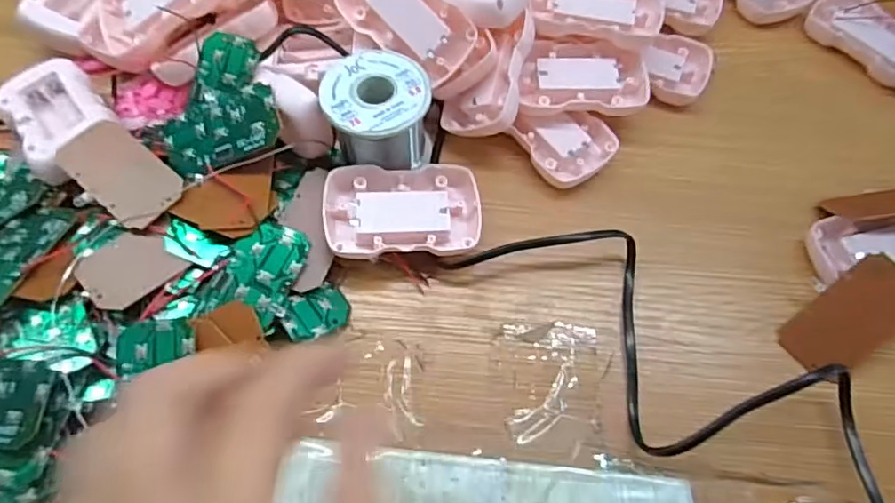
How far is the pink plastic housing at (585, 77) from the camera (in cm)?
38.3
